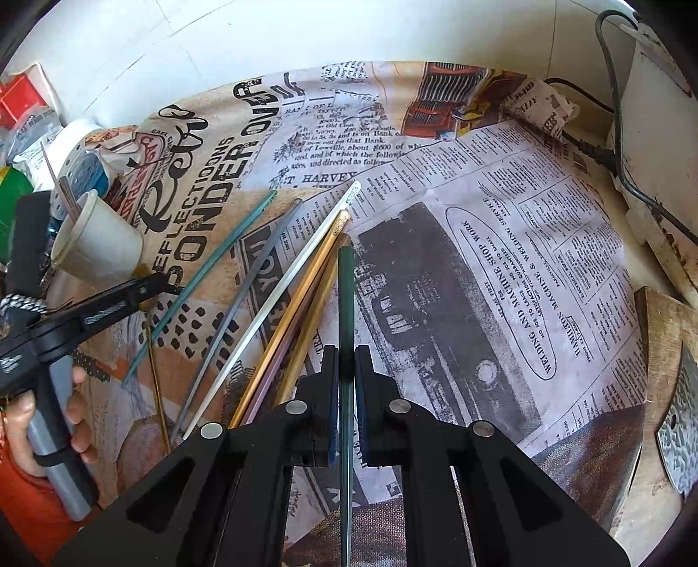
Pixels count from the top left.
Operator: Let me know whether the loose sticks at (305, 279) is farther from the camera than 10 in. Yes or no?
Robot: no
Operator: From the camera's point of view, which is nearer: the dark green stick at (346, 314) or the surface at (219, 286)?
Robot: dark green stick at (346, 314)
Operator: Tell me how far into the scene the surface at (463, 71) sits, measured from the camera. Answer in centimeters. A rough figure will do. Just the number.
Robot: 18
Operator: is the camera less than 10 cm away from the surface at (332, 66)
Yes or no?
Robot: no
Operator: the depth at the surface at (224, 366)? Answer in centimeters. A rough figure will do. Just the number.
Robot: 17
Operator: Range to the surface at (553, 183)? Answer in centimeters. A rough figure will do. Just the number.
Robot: 17
